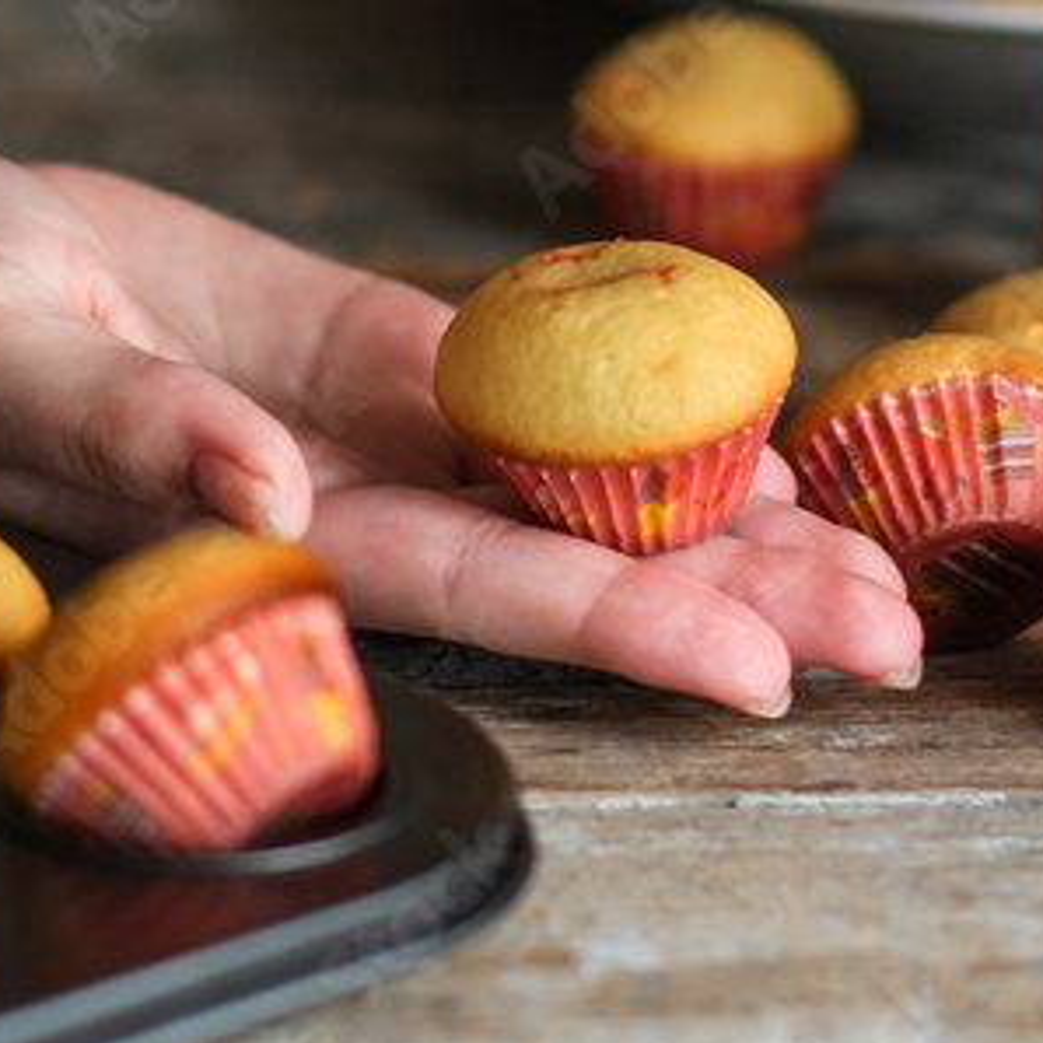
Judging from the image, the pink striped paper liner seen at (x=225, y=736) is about 39 millimetres long.
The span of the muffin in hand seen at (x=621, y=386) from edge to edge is 46 millimetres.
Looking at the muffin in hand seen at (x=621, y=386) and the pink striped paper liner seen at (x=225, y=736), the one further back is the muffin in hand.
